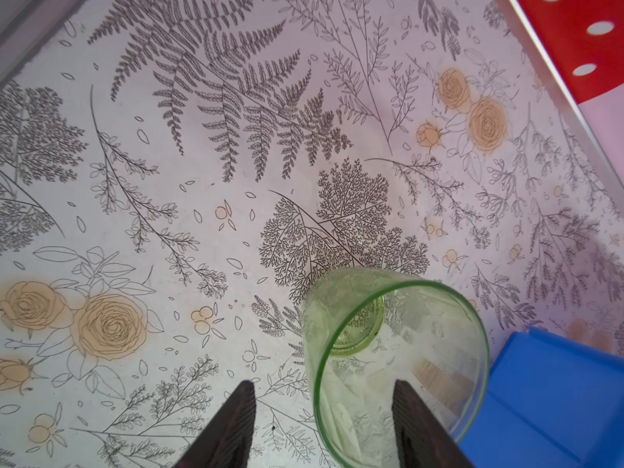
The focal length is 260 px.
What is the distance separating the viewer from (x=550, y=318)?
0.789 ft

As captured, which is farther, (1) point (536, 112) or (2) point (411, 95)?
(1) point (536, 112)

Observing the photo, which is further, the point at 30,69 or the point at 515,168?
the point at 515,168

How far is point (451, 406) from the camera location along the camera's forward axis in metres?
0.123

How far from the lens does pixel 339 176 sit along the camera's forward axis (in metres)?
0.190

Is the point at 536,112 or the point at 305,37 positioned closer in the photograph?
the point at 305,37

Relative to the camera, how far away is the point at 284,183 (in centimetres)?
18.2

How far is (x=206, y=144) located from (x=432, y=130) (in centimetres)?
16.5

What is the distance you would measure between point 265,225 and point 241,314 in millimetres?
60

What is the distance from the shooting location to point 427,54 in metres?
0.197

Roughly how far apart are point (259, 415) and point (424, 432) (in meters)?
0.156

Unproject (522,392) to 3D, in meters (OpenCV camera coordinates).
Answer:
(0.165, 0.116, 0.192)

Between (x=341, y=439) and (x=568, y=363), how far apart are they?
0.609 feet

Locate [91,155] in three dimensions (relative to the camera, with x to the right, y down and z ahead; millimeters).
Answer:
(-126, -42, 160)

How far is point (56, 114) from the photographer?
15.6 cm

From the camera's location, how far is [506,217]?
0.728ft

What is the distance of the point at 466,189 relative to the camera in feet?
0.695

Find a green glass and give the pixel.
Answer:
(391, 356)
